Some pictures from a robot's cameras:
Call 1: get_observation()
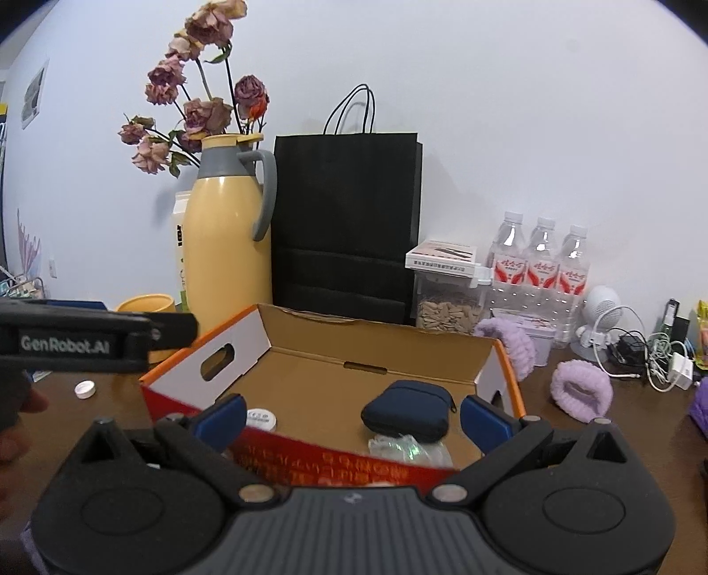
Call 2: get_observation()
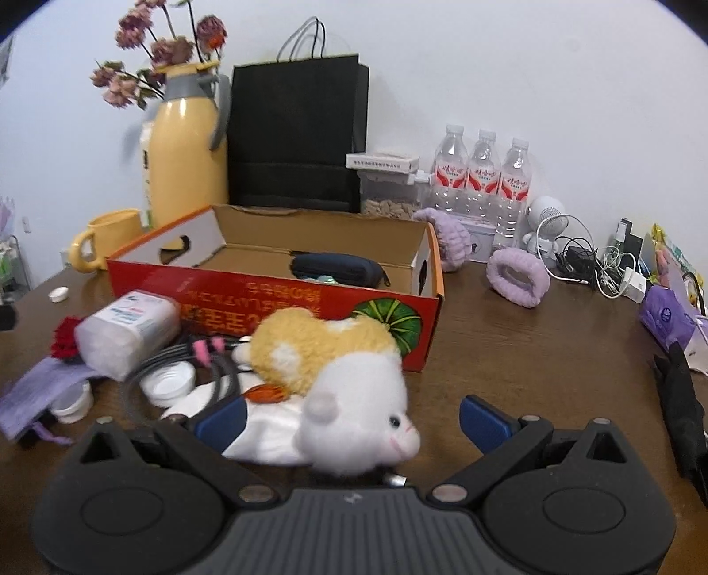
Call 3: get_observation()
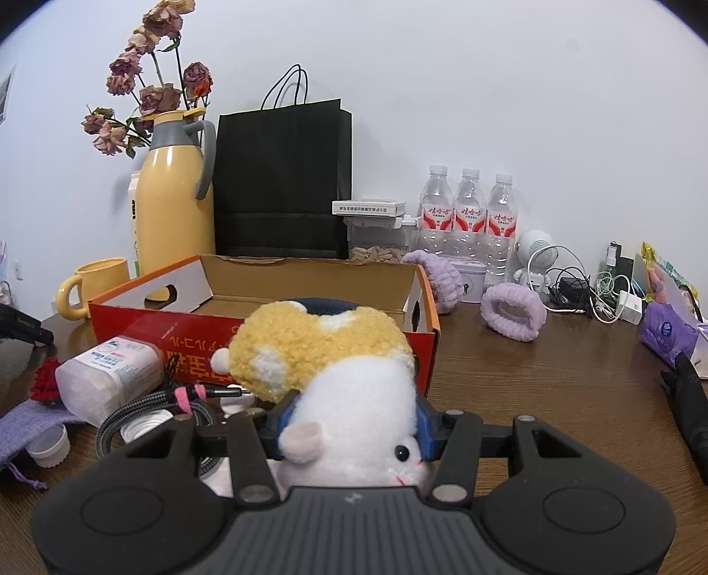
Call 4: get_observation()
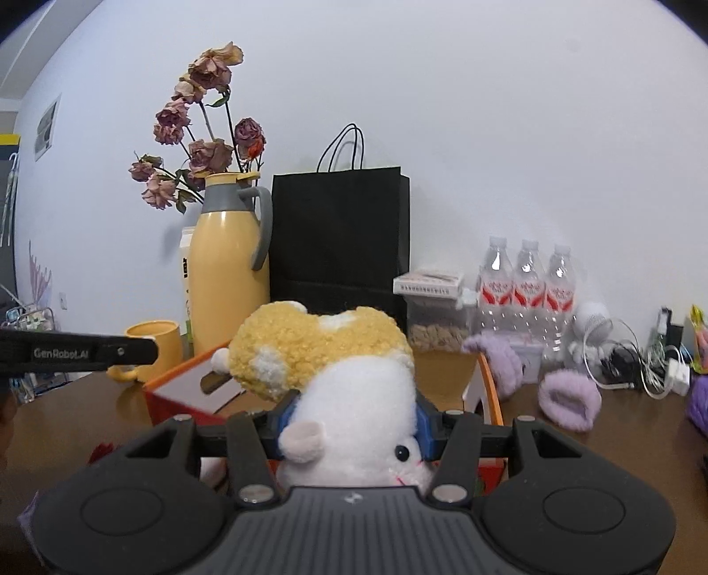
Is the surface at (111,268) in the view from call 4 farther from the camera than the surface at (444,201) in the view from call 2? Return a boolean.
True
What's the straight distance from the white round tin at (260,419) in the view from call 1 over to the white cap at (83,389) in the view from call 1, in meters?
0.256
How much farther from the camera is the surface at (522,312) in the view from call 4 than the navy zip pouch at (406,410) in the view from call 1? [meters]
0.272
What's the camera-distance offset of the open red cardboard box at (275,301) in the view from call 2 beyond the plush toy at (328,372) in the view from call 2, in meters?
0.074
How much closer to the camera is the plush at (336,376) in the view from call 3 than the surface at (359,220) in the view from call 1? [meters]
0.385
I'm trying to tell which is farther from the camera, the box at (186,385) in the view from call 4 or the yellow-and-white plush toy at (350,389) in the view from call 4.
box
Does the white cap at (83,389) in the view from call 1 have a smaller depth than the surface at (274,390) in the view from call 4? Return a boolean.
False
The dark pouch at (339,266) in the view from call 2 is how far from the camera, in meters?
0.296
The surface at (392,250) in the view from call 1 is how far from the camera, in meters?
0.499
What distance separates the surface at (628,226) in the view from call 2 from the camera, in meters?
0.495
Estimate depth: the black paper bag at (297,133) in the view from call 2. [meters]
0.502
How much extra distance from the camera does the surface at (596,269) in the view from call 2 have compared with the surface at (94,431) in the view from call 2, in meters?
0.435
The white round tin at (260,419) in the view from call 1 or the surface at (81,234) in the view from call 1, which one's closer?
white round tin at (260,419) in the view from call 1
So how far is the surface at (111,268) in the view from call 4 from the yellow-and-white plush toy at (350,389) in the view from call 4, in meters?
1.229
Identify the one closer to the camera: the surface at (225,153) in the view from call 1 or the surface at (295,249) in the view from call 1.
surface at (225,153) in the view from call 1
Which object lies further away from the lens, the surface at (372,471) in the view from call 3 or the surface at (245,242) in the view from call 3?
surface at (245,242) in the view from call 3
